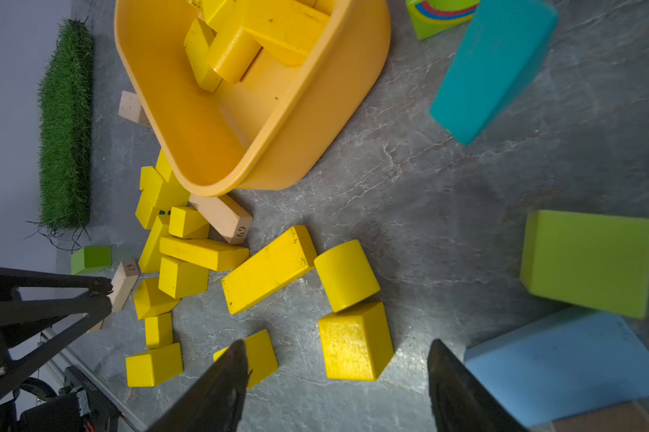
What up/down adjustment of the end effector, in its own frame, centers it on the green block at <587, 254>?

38 mm up

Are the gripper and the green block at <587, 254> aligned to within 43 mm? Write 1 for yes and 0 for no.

0

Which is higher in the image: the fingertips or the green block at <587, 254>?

the green block at <587, 254>

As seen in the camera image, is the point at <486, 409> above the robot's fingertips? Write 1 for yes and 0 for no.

0

